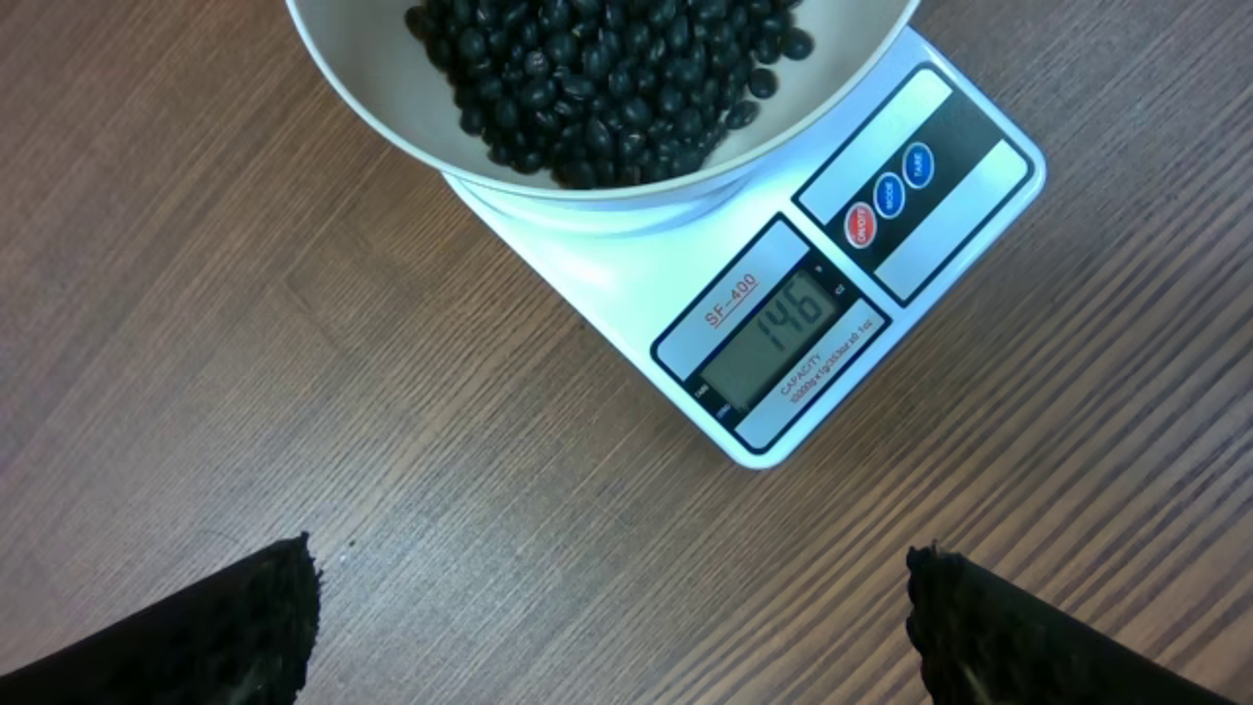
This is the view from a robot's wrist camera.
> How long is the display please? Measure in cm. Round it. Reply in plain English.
About 5 cm.
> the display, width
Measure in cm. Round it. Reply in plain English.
Around 2 cm, I'd say.
